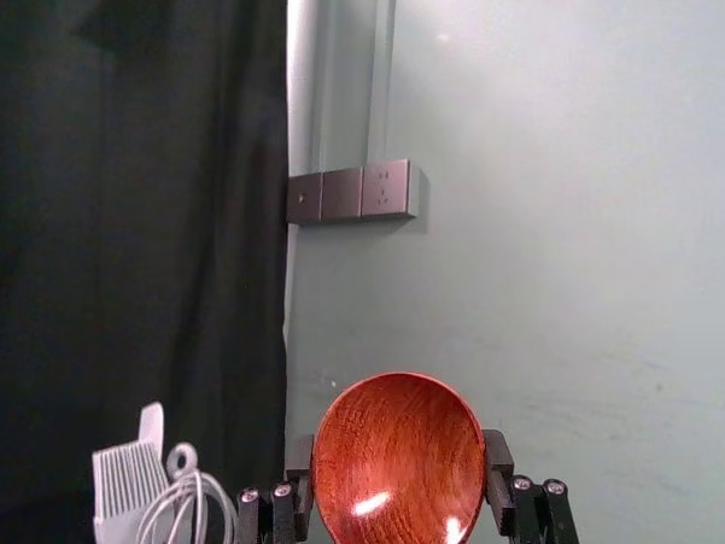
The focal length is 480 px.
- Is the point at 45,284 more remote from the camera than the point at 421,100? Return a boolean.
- False
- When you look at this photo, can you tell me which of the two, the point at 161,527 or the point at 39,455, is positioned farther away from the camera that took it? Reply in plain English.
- It's the point at 39,455.
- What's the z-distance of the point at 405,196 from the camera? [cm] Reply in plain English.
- I'd estimate 74.0 centimetres.
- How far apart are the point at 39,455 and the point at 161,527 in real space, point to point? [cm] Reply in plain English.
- ~59.8 centimetres
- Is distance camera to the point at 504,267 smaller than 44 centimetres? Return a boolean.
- False
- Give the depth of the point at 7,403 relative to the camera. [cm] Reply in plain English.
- The depth is 65.2 centimetres.
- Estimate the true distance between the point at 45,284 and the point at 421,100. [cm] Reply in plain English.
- Best guess: 63.7 centimetres.
